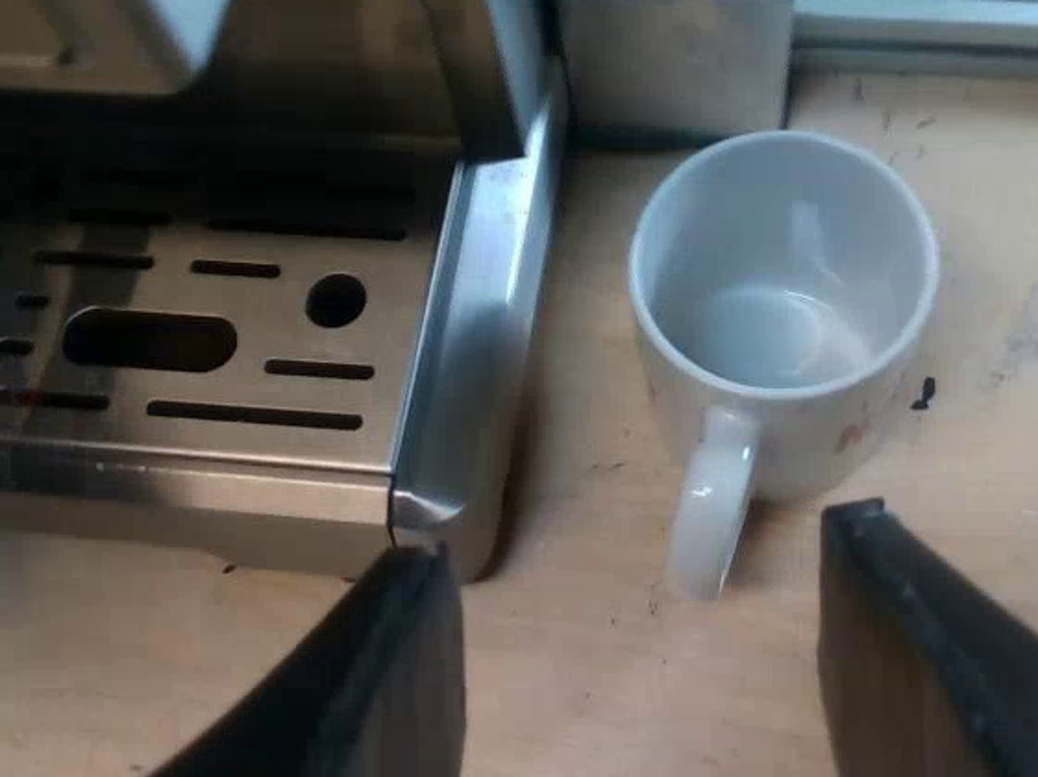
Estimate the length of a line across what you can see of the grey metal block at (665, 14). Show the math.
Physical size ≈ 7.4 cm
Opposite edges: (559, 14), (790, 14)
Size in pixels = 790 - 559 = 231 px
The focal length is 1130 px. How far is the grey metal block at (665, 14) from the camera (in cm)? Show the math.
Depth = focal length * physical size / size in pixels = 1130 * 7.4 / 231 = 36.2 cm
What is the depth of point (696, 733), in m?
0.341
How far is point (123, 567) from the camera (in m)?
0.379
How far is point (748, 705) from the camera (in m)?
0.343
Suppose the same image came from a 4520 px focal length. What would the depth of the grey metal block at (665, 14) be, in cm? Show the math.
Depth = focal length * physical size / size in pixels = 4520 * 7.4 / 231 = 144.8 cm
